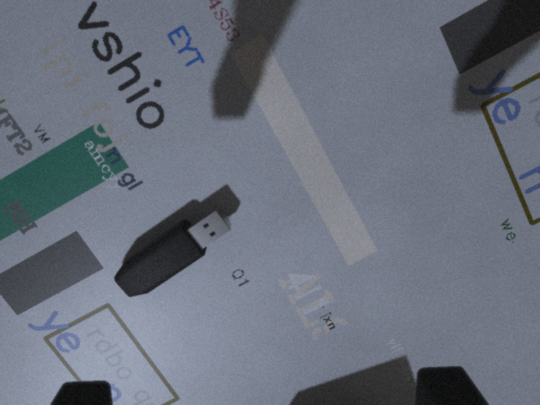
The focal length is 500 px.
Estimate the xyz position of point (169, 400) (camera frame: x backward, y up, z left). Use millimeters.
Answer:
(-191, -75, 38)

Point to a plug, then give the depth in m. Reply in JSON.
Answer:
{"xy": [170, 253], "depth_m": 0.162}

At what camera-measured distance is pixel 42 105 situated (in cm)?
15.7

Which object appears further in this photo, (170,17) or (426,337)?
(426,337)

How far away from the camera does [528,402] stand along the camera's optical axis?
0.196 metres

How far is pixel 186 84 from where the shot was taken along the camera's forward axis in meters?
0.156

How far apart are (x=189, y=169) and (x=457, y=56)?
0.092m

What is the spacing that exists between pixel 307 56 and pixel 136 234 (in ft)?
0.268

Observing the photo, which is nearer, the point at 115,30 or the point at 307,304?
the point at 115,30

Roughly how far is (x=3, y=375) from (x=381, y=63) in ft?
0.570

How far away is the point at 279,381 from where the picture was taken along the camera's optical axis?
7.49 inches

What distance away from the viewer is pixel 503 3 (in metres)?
0.151

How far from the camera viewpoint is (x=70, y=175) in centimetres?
16.4

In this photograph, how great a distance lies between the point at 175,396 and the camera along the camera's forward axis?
0.627 ft

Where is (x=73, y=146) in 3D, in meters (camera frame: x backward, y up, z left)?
(-0.161, 0.018, 0.063)

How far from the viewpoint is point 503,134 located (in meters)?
0.164
